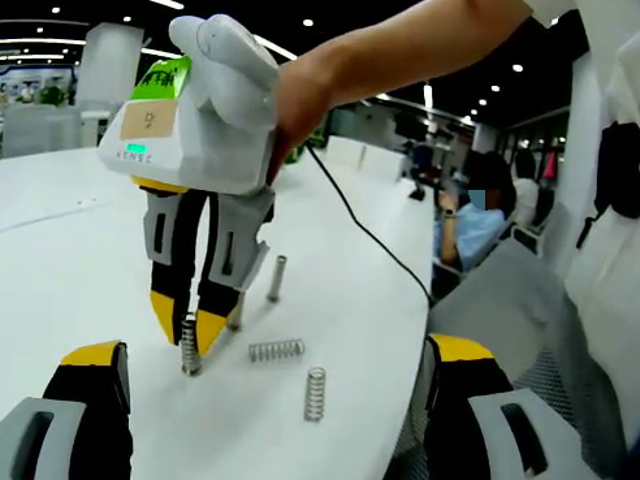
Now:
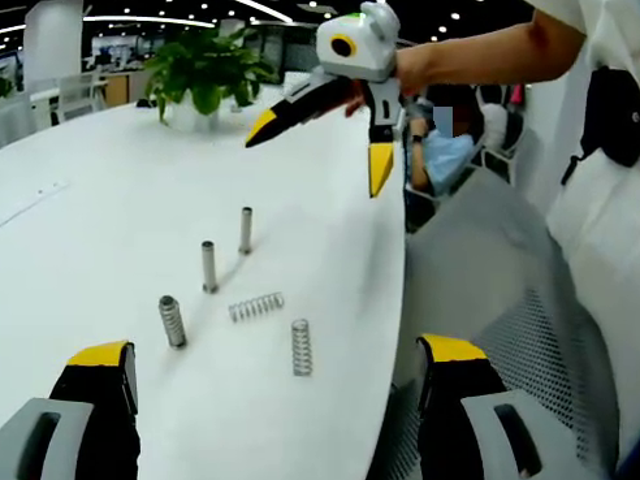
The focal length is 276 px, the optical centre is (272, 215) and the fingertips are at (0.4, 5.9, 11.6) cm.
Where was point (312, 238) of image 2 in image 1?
[340, 295]
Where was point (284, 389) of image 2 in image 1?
[292, 431]
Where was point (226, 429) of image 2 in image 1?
[227, 460]
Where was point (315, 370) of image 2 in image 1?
[326, 418]
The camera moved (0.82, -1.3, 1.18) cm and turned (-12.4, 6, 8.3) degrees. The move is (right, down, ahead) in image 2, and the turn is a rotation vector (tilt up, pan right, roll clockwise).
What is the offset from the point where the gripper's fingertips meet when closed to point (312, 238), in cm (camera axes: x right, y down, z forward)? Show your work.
Same point in image 1: (340, 295)
Lens distortion: too large to triangulate
Depth ≈ 37.0 cm
Right of the camera = (x - centre x) · depth / focal length = (312 - 272) · 37.0 / 276 = 5.4 cm
Down from the camera = (y - centre y) · depth / focal length = (238 - 215) · 37.0 / 276 = 3.1 cm
Offset = (right, down, depth) - fingertips = (5.4, 3.1, 37.0) - (0.4, 5.9, 11.6) = (5.0, -2.8, 25.4) cm
Would the fingertips close on that exact spot? no
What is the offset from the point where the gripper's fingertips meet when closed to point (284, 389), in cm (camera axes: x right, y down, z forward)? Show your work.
Same point in image 1: (292, 431)
Lens distortion: too large to triangulate
Depth ≈ 19.0 cm
Right of the camera ≈ 0.9 cm
Down from the camera ≈ 14.0 cm
Offset = (right, down, depth) - fingertips = (0.9, 14.0, 19.0) - (0.4, 5.9, 11.6) = (0.5, 8.1, 7.4) cm
Would the fingertips close on that exact spot? no
